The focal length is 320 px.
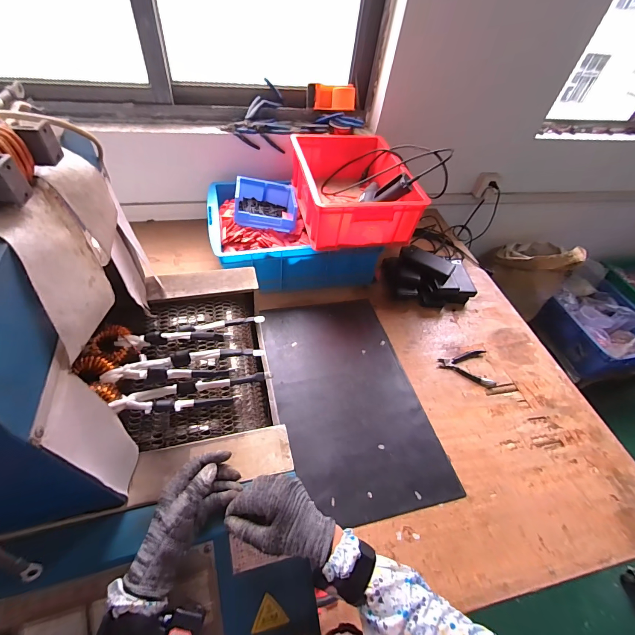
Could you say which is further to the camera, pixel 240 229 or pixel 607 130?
pixel 607 130

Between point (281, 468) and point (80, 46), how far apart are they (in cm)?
134.1

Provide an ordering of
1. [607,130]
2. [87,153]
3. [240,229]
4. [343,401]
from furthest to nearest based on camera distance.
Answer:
[607,130] → [240,229] → [343,401] → [87,153]

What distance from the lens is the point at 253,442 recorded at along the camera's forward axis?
1.533 feet

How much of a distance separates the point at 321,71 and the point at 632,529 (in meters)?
1.389

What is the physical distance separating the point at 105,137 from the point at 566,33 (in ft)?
4.911

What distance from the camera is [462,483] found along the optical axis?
680mm

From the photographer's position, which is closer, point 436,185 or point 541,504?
point 541,504

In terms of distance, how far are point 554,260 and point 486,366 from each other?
0.797 metres

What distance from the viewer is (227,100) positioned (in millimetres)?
1001

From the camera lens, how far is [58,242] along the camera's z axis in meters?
0.297

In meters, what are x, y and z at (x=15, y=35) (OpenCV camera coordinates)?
(-0.837, -0.777, 0.883)

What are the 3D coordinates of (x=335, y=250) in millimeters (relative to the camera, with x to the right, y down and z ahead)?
(46, -180, 880)

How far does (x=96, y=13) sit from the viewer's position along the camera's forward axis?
0.957m

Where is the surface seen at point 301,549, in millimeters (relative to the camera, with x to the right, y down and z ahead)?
(-19, 269, 365)

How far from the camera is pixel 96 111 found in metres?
0.912

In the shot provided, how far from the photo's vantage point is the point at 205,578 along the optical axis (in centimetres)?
37.4

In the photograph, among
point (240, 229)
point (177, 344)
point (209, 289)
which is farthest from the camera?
point (240, 229)

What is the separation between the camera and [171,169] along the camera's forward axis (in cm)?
103.2

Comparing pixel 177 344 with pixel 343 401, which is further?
pixel 343 401

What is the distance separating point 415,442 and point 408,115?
39.25 inches

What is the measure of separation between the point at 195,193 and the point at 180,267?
28.2 cm

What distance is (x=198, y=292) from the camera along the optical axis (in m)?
0.650
